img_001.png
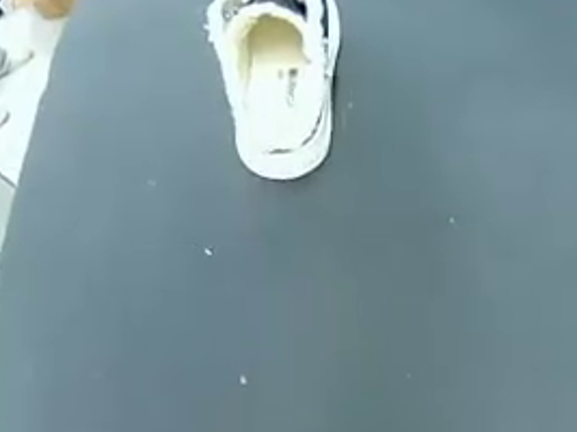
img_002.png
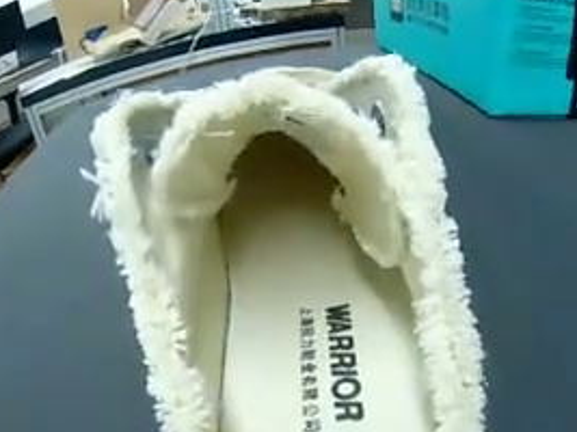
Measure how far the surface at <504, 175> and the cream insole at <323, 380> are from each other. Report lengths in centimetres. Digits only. 22.3
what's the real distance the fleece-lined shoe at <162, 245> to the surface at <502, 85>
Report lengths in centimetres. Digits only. 33.1
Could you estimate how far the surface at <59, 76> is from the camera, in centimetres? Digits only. 123.8
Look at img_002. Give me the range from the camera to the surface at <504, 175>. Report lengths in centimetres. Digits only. 27.2
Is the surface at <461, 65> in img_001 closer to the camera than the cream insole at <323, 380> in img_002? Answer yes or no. No
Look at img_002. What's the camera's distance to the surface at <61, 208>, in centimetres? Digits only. 33.0
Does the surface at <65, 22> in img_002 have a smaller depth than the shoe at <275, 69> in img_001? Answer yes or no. No
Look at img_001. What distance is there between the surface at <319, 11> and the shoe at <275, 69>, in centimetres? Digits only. 7.4
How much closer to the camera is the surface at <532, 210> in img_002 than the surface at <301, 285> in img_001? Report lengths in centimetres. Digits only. 9.9
